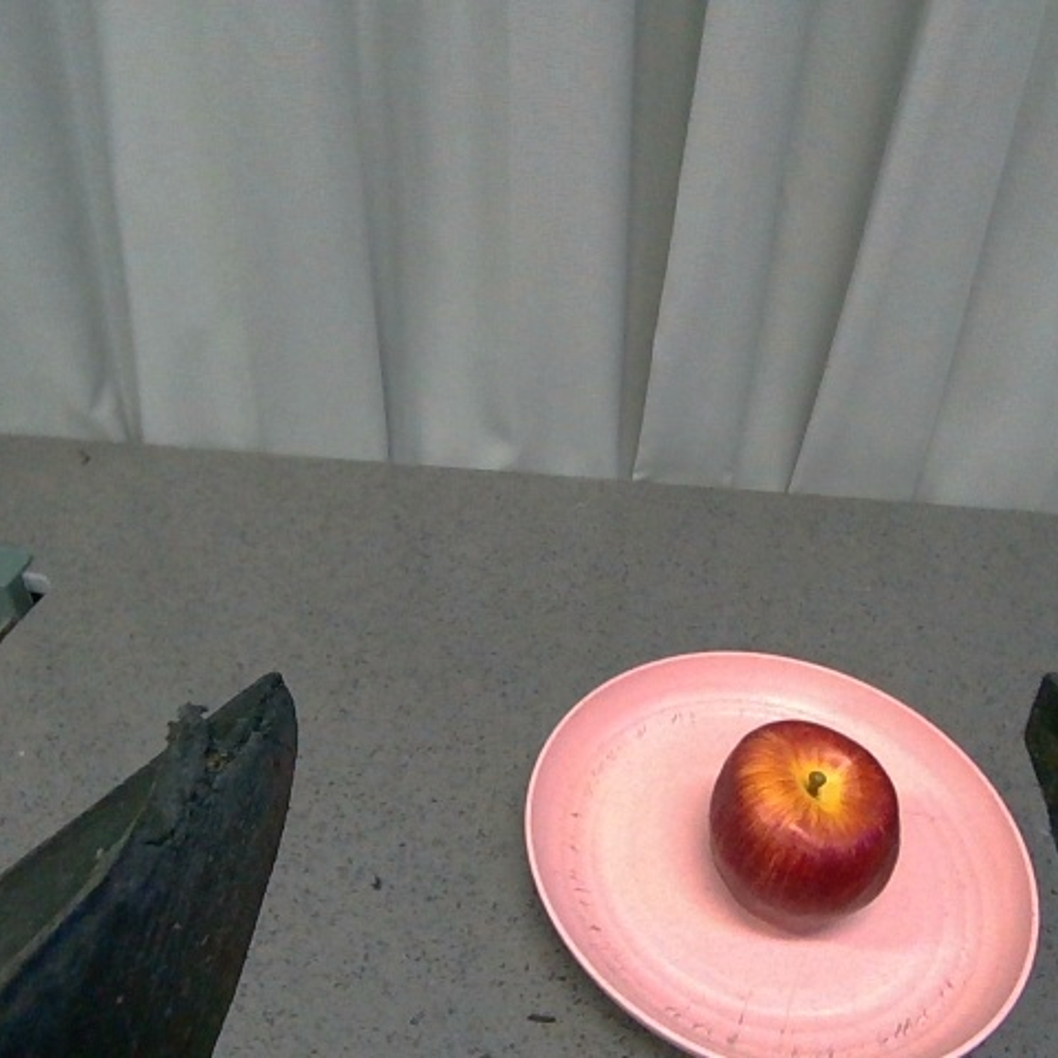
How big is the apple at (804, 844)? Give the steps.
Actual size ≈ 8.4 cm
Opposite edges: (804, 721), (804, 931)
Size in the image = 931 − 721 = 210 px
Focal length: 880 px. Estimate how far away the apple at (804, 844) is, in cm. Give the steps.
Depth = focal length × actual size ÷ size in the image = 880 × 8.4 ÷ 210 = 35.2 cm
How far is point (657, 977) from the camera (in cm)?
35.6
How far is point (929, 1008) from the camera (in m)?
0.347
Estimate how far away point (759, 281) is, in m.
0.618
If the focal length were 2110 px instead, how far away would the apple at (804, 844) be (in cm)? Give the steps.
Depth = focal length × actual size ÷ size in the image = 2110 × 8.4 ÷ 210 = 84.4 cm
